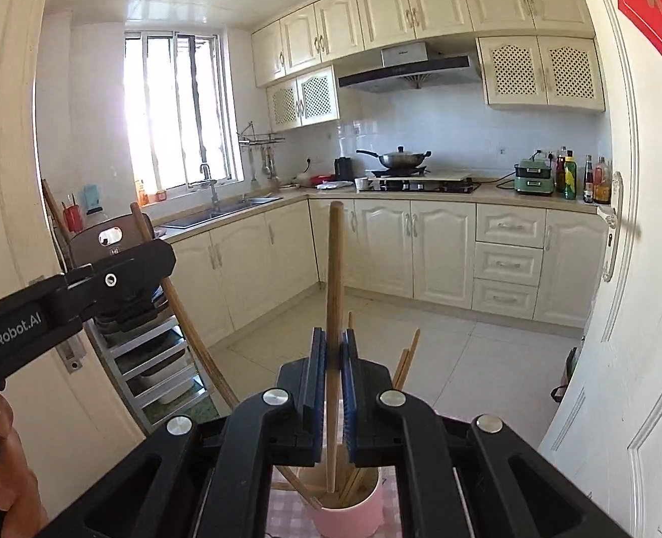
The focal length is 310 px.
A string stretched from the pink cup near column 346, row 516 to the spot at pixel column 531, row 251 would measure 1.64 metres.
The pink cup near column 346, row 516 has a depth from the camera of 0.21 metres.
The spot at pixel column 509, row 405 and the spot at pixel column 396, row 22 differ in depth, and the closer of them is the spot at pixel column 509, row 405.
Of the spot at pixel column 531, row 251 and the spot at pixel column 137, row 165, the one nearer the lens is the spot at pixel column 531, row 251.
